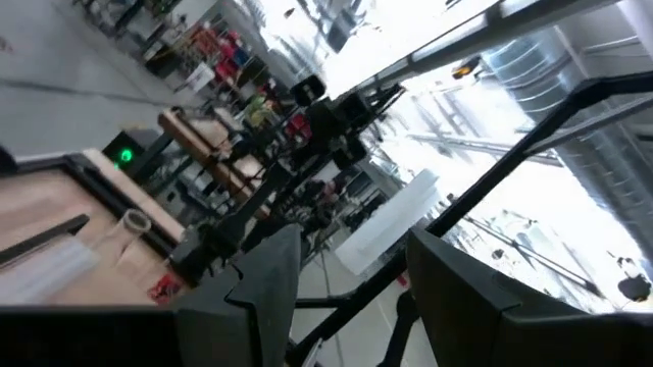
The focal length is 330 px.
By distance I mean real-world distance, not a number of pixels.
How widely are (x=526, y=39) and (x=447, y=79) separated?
53.09 inches

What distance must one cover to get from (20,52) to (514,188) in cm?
480.7

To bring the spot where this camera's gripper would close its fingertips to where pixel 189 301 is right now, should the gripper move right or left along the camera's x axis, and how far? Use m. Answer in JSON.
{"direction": "left", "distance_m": 0.036}

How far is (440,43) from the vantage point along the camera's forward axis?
2.643 m

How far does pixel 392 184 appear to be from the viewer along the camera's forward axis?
4.635 m

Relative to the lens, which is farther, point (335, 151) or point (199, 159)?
point (199, 159)

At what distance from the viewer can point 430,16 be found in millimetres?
2896

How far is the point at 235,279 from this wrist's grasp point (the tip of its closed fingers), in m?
0.051

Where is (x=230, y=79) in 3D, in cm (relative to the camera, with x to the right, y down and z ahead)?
(-144.9, -158.0, 484.6)

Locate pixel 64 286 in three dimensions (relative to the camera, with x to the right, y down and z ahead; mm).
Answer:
(-281, 107, 347)

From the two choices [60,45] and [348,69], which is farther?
[348,69]

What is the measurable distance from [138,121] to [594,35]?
13.021 feet

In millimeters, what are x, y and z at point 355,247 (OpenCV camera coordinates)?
(368, 831, 4513)

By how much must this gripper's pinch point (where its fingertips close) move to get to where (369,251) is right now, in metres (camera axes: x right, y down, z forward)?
(0.553, 0.868, 4.401)

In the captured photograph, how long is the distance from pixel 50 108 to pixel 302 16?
337.3cm

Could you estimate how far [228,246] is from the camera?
0.780 metres

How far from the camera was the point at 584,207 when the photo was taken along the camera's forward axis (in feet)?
9.759

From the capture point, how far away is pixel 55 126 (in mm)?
2310

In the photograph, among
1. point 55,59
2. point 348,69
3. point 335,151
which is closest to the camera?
point 335,151

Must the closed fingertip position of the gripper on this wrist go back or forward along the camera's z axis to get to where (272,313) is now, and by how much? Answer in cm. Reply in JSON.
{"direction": "back", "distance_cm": 3.9}

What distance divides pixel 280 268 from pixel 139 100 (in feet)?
15.632

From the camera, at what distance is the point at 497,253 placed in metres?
4.100

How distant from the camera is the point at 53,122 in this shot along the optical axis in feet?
7.635

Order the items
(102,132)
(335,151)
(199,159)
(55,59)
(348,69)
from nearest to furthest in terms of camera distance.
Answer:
(335,151) < (199,159) < (102,132) < (55,59) < (348,69)

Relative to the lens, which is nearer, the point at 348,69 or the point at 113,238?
the point at 113,238

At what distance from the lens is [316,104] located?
1.908ft

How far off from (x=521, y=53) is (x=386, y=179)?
2650 mm
